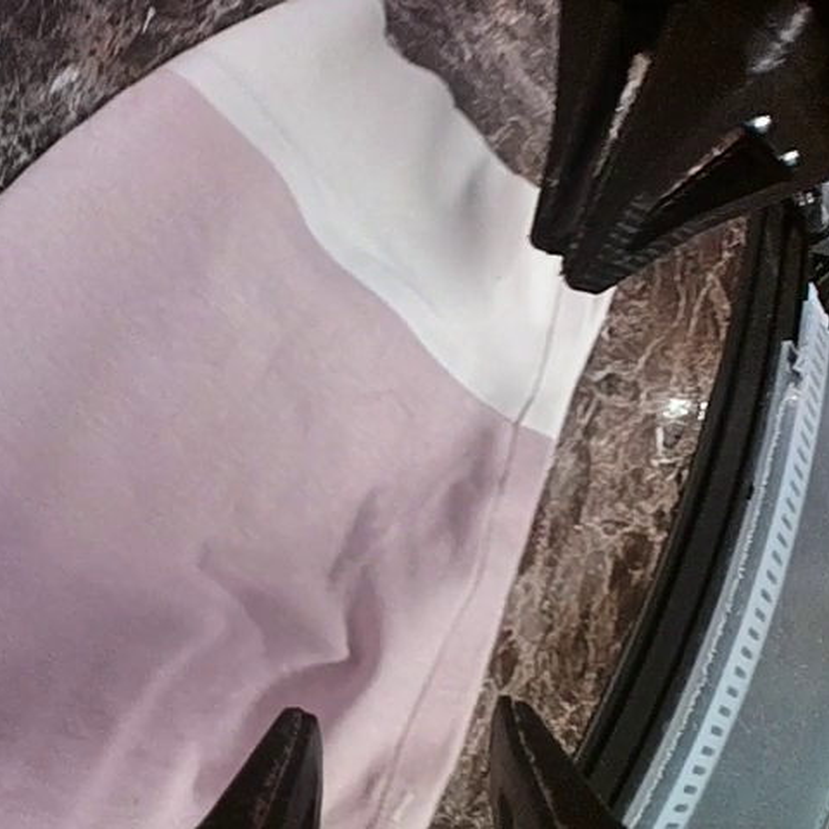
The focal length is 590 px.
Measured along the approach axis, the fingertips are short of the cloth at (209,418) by 2.3 in.
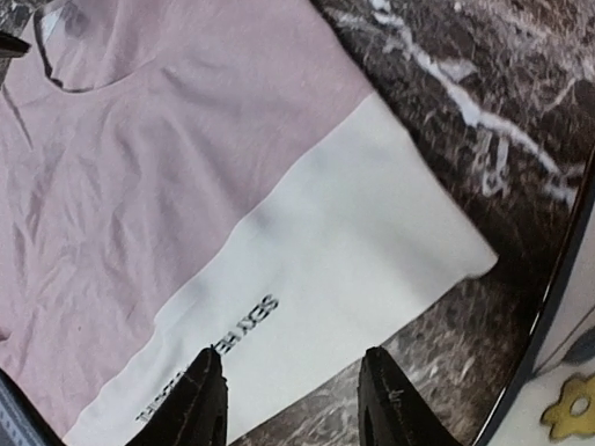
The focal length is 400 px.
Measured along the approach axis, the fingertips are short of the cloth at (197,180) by 3.6 in.
